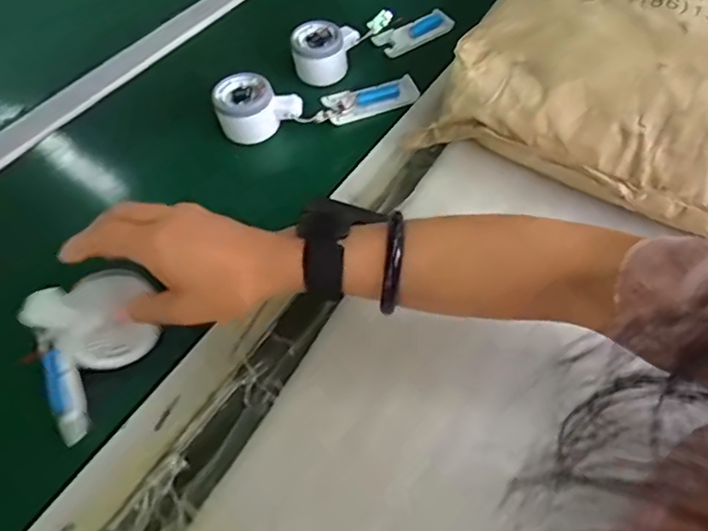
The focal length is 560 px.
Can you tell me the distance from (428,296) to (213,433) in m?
0.191

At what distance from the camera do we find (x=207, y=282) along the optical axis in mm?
382

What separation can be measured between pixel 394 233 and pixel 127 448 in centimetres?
25.2

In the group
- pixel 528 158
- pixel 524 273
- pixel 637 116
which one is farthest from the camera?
pixel 528 158

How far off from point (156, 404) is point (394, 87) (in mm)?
390

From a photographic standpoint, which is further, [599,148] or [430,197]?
[430,197]

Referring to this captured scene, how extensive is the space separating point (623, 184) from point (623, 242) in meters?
0.164

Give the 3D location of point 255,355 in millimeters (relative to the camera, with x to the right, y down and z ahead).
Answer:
(-74, 69, 483)

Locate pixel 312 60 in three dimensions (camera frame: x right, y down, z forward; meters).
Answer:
(-0.045, -0.229, 0.610)

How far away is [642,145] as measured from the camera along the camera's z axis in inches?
17.41

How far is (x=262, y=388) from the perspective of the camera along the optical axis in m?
0.469

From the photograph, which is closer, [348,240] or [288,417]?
[348,240]

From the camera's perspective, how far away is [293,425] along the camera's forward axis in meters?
0.445

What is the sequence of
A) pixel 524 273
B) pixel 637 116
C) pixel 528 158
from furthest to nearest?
pixel 528 158 > pixel 637 116 > pixel 524 273

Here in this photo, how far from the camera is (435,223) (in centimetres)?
39.2

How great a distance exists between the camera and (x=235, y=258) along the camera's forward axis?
1.249ft

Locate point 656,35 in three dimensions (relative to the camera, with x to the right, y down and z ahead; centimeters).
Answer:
(26.8, -20.3, 44.0)

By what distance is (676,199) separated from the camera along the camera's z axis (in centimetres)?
44.7

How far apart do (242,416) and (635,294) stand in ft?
0.990

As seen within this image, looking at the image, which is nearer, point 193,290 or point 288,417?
point 193,290

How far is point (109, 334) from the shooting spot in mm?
460

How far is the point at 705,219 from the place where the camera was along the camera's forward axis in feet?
1.455

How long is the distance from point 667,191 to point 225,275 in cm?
36.5
